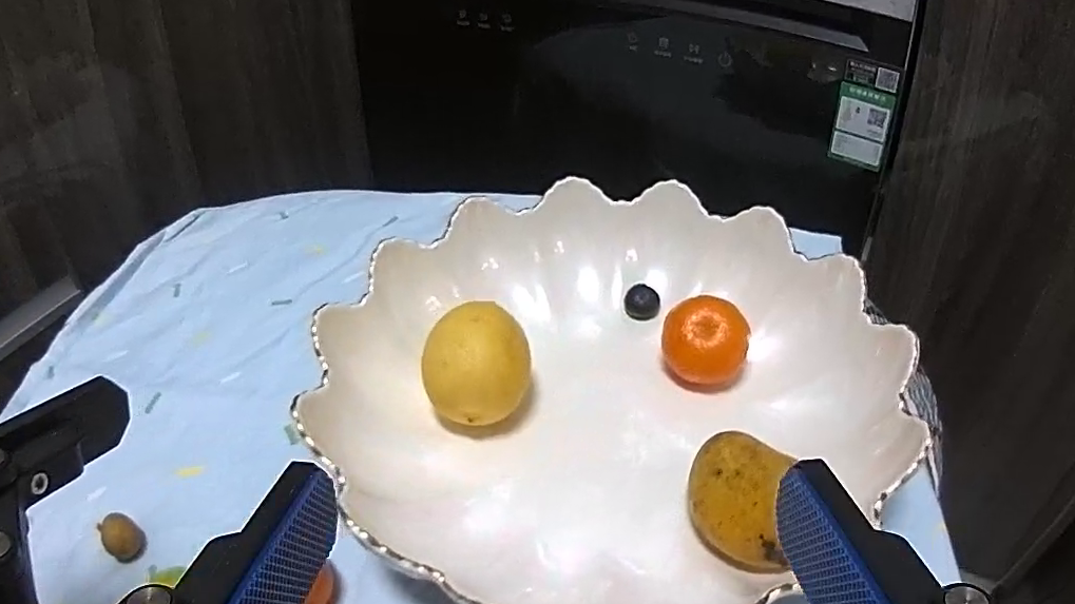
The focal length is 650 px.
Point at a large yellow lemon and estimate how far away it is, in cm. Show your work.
Pixel: (478, 365)
Opposite edges: (475, 302), (475, 426)
Size in the image = 426 - 302 = 124 px
True size ~ 6.1 cm
Distance from the camera = focal length * true size / size in the image = 650 * 6.1 / 124 = 32.0 cm
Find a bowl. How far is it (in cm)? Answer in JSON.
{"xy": [554, 522], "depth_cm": 27.9}
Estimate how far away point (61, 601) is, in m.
0.223
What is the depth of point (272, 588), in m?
0.084
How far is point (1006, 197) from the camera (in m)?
0.416
